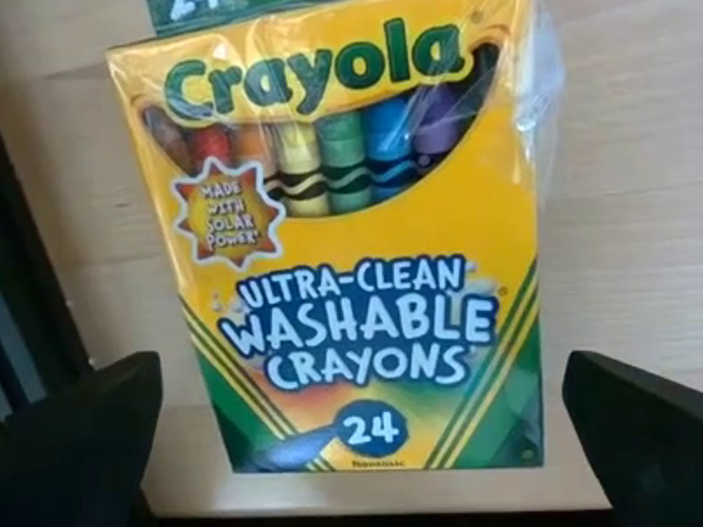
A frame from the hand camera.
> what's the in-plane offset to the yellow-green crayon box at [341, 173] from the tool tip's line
Left 0.3 cm / up 3.9 cm.
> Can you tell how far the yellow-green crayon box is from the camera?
9.9 cm.
